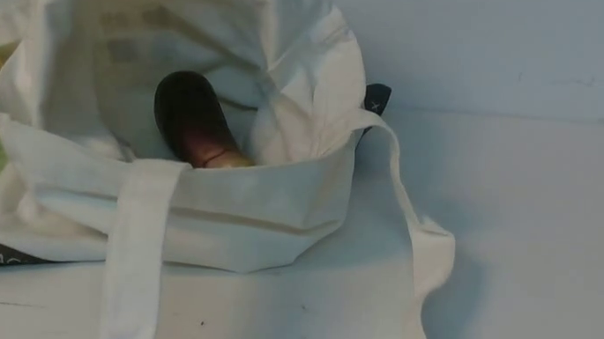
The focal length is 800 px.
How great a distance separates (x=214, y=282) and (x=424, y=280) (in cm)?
10.2

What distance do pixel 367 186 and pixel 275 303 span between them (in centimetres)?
11.8

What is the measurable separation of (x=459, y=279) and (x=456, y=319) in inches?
1.20

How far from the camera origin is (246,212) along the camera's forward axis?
1.211 ft

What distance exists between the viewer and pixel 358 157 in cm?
49.0

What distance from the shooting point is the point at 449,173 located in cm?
48.0

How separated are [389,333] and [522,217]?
0.129 meters

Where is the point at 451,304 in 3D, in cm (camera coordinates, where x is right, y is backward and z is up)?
(7.0, -37.6, -6.4)

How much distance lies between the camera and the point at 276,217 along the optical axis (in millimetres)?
377

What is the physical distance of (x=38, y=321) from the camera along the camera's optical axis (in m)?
0.346

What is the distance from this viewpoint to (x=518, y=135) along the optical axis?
52.7cm

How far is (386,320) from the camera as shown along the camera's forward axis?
1.191 feet

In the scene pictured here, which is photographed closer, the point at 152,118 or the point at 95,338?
the point at 95,338

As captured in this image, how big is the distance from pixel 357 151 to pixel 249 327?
0.175m

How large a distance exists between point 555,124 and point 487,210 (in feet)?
0.418

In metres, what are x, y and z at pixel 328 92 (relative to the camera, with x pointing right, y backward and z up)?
(0.014, -0.431, 0.041)

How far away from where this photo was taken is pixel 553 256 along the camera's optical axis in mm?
413

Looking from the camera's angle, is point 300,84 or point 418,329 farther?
point 300,84

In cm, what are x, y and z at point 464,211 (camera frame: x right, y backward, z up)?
(9.0, -44.5, -2.4)

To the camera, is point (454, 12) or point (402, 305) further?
point (454, 12)

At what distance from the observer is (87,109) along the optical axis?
0.422 m
